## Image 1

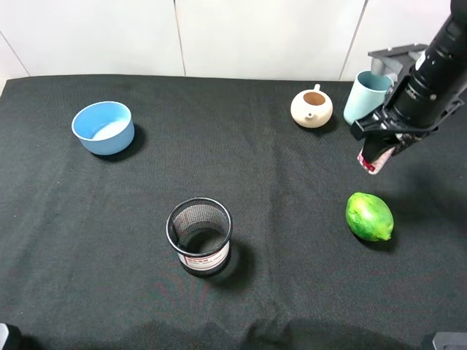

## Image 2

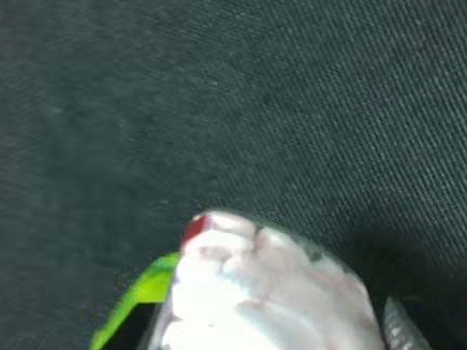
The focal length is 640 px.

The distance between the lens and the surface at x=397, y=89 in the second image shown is 21.2 cm.
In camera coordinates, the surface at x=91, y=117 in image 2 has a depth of 22.0 cm.
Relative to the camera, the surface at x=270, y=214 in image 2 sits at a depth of 22.6 cm.
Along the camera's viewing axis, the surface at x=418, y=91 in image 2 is 21.2 cm out.
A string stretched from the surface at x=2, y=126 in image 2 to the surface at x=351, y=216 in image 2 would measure 12.3 cm.
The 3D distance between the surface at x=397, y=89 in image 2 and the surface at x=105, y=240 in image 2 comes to 11.4 cm.
